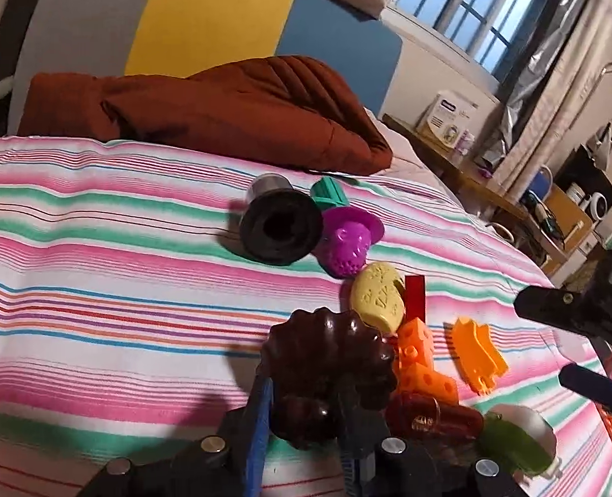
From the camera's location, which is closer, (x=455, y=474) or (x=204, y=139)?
(x=455, y=474)

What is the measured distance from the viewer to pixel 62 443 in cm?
8.3

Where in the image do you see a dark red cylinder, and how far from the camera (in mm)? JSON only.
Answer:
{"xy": [431, 414], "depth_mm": 149}

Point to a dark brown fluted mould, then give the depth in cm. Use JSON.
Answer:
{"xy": [329, 359], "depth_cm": 10.8}

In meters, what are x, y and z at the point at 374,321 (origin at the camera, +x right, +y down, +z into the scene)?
(0.047, 0.049, 0.205)

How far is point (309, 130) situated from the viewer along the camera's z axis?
35.6 centimetres

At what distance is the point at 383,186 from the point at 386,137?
0.274 metres

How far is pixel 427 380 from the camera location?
0.177 m

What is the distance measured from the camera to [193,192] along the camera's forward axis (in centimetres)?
26.1

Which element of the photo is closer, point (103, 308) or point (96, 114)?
point (103, 308)

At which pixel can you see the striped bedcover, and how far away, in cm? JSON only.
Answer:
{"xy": [74, 302], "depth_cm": 13.8}

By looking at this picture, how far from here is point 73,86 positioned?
0.865 ft

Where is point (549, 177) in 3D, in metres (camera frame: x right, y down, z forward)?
(1.572, -0.544, 1.563)

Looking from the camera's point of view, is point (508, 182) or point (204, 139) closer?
point (204, 139)

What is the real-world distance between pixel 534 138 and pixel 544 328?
1.384m

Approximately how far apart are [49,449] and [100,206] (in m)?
0.180

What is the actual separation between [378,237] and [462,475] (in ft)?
0.731

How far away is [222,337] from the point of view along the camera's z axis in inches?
6.43

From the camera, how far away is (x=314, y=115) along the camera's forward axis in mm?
390

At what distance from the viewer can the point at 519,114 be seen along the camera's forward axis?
4.094 feet
